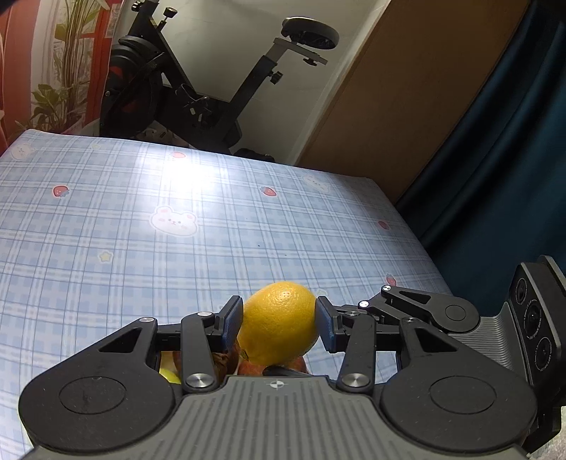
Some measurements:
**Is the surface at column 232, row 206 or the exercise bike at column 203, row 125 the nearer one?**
the surface at column 232, row 206

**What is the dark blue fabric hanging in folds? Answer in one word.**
Curtain

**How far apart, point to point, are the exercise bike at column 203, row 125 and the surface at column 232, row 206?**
~75.7 centimetres

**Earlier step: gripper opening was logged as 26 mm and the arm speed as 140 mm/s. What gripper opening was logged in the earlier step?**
26 mm

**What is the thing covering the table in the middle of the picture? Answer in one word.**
Tablecloth

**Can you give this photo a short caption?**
A black gripper holds a round yellow fruit over a table with a checked cloth.

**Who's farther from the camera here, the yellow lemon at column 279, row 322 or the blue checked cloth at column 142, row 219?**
the blue checked cloth

